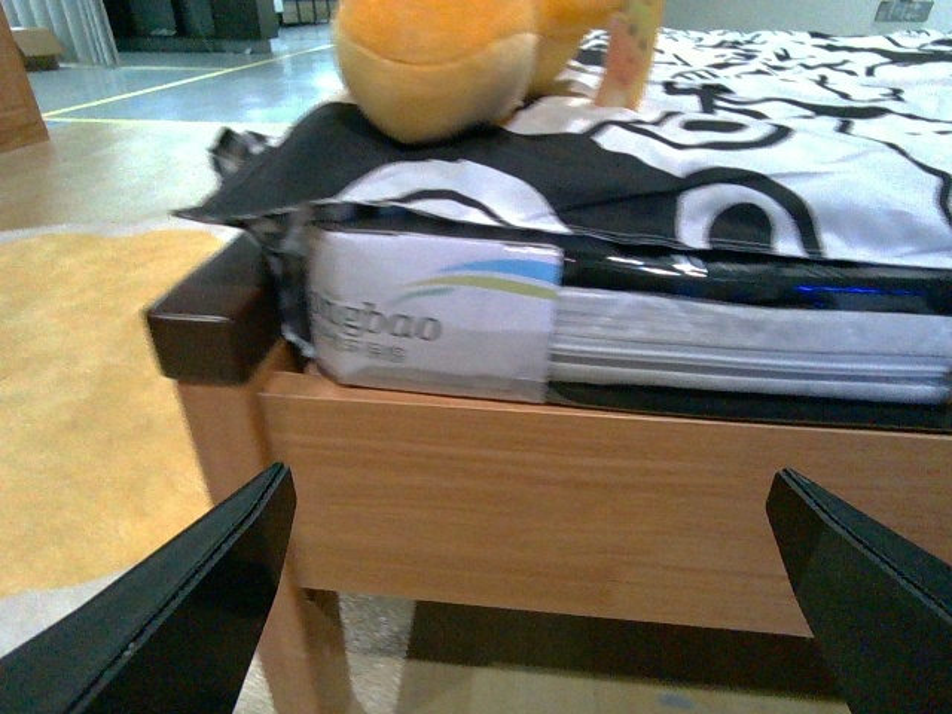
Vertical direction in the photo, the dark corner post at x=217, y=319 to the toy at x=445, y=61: up.
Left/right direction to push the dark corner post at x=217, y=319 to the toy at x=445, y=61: right.
